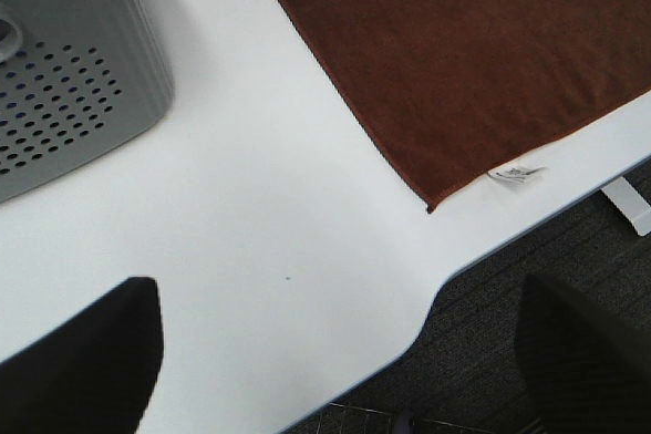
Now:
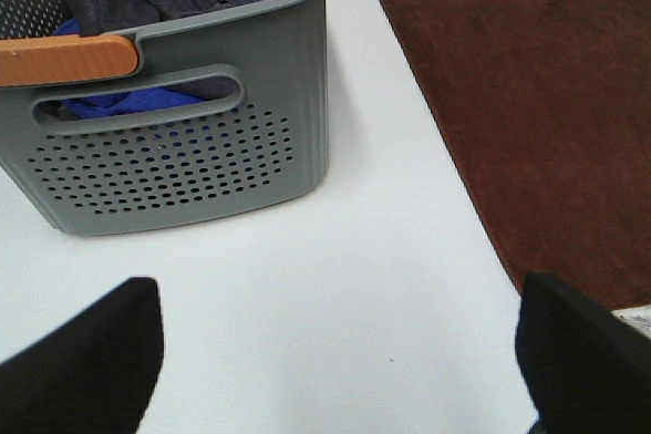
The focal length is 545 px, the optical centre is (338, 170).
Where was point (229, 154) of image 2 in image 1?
[38, 106]
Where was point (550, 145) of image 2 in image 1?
[405, 10]
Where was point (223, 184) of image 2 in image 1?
[45, 141]
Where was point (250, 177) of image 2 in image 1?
[77, 125]
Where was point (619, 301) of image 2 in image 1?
[493, 159]
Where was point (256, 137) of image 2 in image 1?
[64, 79]
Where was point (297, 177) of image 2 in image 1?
[136, 110]
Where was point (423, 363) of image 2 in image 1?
[320, 273]
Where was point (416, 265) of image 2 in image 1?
[294, 173]
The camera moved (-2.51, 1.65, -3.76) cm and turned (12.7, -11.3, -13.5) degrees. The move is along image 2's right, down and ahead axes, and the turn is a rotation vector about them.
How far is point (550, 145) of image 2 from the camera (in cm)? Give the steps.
Match in image 1: (405, 10)
Lens distortion: small
Without the rotation = (405, 10) rotated by (-12.7, 11.3, 13.5) degrees = (536, 163)
Disparity in y = 163 − 145 = 18 px
Pixels from centre = 163 − 170 = -7 px
Depth = (focal length × move down − pixels from centre × move ahead) / disparity = (545 × 1.65 − (-7) × (-3.76)) / 18 = (899.25 − 26.32) / 18 = 872.93 / 18 = 48.5 cm
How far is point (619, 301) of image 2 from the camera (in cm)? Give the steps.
Match in image 1: (493, 159)
Lens distortion: small
Without the rotation = (493, 159) rotated by (-12.7, 11.3, 13.5) degrees = (607, 340)
Disparity in y = 340 − 301 = 39 px
Pixels from centre = 340 − 170 = 170 px
Depth = (focal length × move down − pixels from centre × move ahead) / disparity = (545 × 1.65 − 170 × (-3.76)) / 39 = (899.25 − (-639.2)) / 39 = 1538.45 / 39 = 39.4 cm
